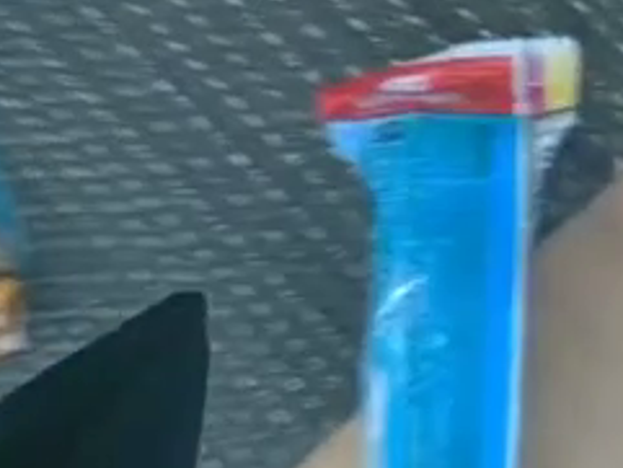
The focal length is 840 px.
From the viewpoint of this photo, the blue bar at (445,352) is 11.0 centimetres away.
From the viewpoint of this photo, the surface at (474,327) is 10.9 centimetres away.
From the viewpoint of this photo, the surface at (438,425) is 11.2 centimetres away.
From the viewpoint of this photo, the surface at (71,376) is 8.1 centimetres away.
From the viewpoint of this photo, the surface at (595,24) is 14.3 centimetres away.
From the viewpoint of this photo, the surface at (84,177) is 18.2 centimetres away.
